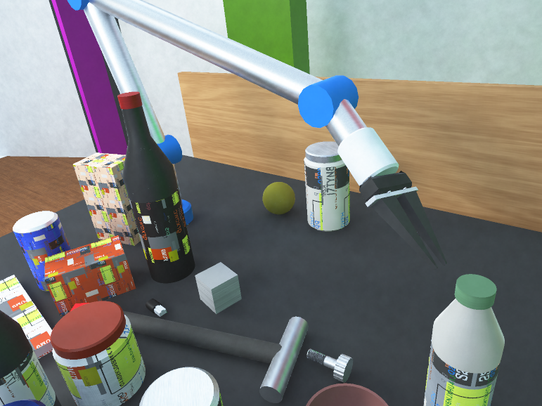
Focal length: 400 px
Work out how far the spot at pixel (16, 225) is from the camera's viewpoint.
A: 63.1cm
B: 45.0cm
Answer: A
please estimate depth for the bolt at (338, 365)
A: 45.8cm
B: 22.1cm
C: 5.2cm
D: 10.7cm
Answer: A
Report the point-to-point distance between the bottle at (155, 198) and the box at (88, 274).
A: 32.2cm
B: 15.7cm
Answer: B
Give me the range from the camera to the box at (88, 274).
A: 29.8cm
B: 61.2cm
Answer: B
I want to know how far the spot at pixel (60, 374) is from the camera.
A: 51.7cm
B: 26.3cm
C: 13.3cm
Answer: A
